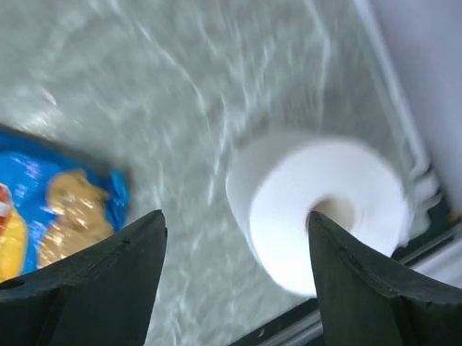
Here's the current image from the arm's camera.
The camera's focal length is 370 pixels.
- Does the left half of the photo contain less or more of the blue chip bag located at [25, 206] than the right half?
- more
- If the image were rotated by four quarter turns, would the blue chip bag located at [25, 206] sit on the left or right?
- left
